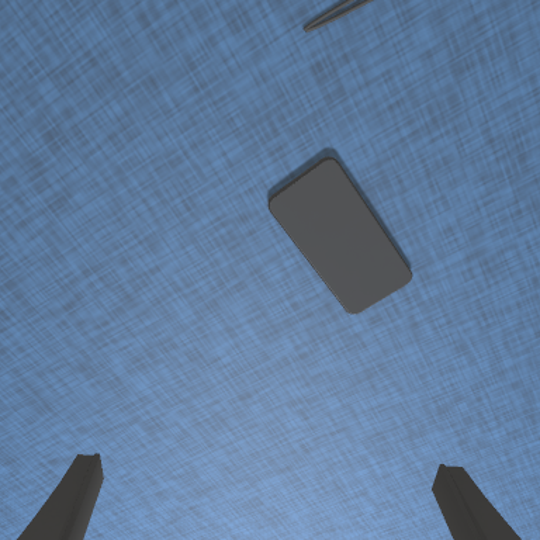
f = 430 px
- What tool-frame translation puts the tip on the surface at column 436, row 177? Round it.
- 7 inches right, 0 inches up and 12 inches forward, relative to the hand.
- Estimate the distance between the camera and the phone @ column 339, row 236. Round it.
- About 16 inches from the camera.
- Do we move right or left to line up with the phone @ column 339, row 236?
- Pretty sure it's right.
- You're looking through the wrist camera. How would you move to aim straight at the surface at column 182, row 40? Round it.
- Move 2 inches left and 5 inches up to align with the surface at column 182, row 40.
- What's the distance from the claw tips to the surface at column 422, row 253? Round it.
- I estimate 14 inches.
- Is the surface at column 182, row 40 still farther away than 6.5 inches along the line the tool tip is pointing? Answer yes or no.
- yes
